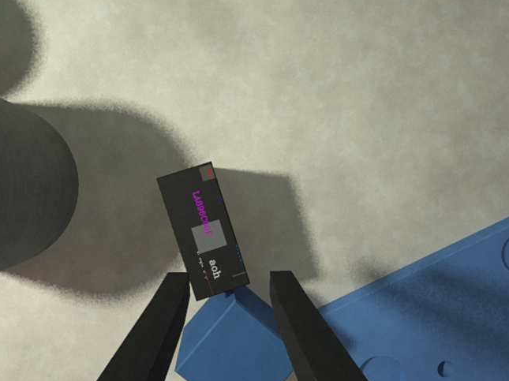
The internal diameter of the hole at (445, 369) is 0.012 metres.
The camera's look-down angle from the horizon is 82 degrees.
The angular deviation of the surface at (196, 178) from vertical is 90 degrees.
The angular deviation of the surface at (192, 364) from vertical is 90 degrees.
